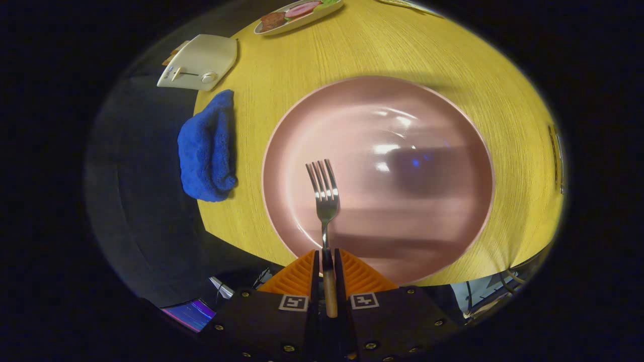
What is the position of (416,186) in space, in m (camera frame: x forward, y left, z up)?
(0.121, -0.074, 0.001)

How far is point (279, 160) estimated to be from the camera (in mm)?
159

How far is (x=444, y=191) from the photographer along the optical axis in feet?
0.355

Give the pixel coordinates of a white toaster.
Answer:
[200, 63]

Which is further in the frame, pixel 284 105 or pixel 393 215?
pixel 284 105

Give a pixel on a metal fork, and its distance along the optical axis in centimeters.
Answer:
(324, 196), 15.5 centimeters

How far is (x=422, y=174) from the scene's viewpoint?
0.116 metres

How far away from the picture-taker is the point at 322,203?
0.156 meters

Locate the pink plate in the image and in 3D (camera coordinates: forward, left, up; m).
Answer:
[443,221], at (0.110, -0.098, -0.033)

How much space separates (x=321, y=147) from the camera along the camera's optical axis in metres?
0.149

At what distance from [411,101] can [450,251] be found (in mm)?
139

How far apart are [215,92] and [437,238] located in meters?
0.448

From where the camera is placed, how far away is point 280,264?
0.228 meters

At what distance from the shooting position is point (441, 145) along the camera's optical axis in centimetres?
10.2

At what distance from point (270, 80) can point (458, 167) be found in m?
0.244

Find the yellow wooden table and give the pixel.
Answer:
(382, 50)

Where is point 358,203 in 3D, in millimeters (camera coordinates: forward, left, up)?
(146, -30, -16)

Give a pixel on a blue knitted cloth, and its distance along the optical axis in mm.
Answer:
[209, 148], 180 mm

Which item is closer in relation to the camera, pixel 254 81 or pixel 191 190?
pixel 254 81

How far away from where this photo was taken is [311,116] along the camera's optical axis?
0.139 metres

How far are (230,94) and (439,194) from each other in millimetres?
321

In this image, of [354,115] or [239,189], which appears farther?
[239,189]
